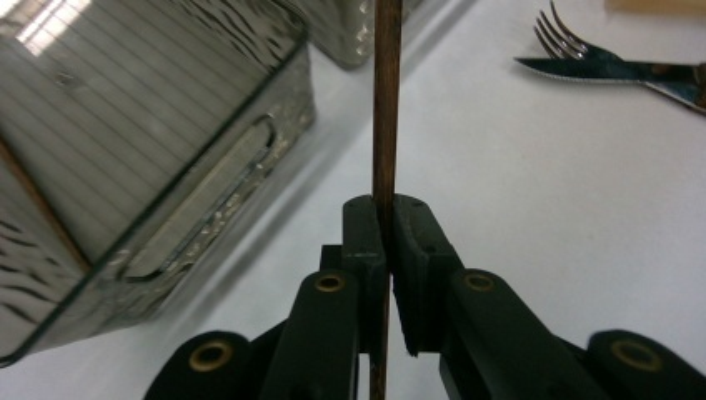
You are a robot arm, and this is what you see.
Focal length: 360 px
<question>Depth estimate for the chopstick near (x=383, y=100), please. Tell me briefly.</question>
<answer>It's 8.2 cm away.</answer>
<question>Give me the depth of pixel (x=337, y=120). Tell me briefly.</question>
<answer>20.5 cm, roughly.</answer>
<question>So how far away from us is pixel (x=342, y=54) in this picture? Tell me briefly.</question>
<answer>Pixel (x=342, y=54) sits about 19.6 cm away.</answer>
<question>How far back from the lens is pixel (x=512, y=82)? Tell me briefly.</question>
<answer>21.1 cm.</answer>
